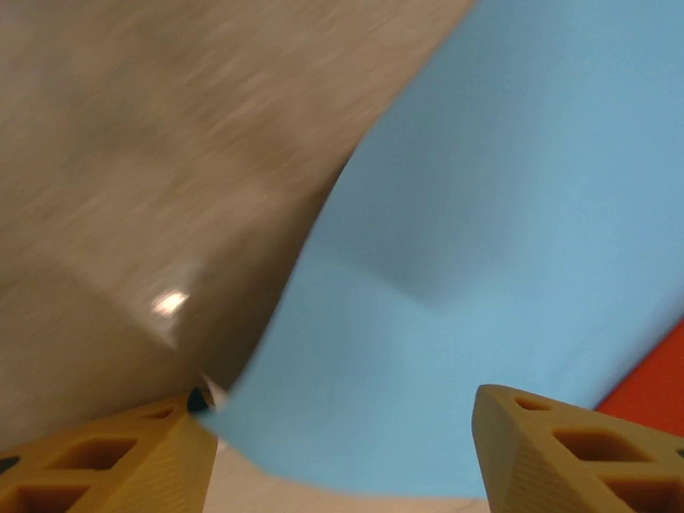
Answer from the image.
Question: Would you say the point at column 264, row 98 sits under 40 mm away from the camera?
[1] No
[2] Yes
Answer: 1

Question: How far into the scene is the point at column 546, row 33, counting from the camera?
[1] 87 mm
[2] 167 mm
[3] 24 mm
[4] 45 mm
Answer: 1

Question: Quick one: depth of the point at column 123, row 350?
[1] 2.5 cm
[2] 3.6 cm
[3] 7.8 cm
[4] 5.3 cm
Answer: 3

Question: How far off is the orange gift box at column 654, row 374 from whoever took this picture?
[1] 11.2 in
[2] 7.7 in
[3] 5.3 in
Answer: 2

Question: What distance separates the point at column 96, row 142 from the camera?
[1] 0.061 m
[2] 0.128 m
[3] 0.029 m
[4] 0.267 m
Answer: 1

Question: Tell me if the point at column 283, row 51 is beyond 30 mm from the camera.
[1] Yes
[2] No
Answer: 1

